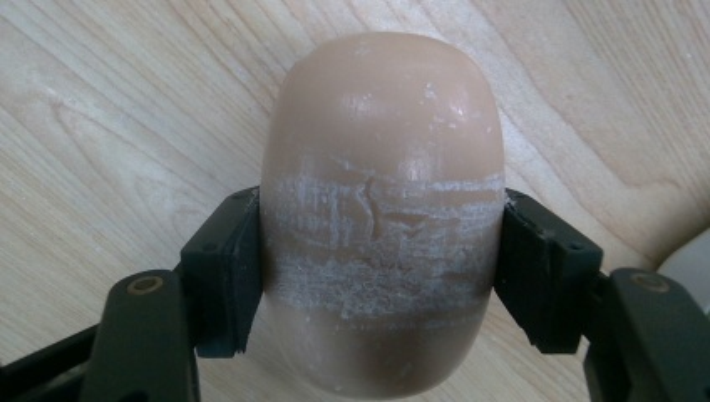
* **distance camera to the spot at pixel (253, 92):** 109mm
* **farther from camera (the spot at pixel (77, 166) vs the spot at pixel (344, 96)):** the spot at pixel (77, 166)
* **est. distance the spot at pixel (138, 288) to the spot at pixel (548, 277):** 77mm
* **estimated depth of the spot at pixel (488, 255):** 80mm
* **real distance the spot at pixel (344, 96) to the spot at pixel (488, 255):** 46mm
